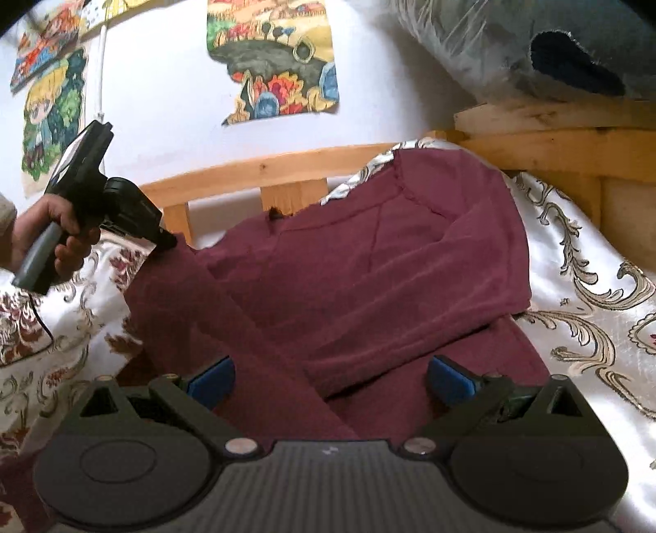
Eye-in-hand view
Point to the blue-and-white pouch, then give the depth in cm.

Not in frame.

Where in the image can you see a patterned bedspread?

<574, 295>

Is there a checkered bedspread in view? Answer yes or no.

No.

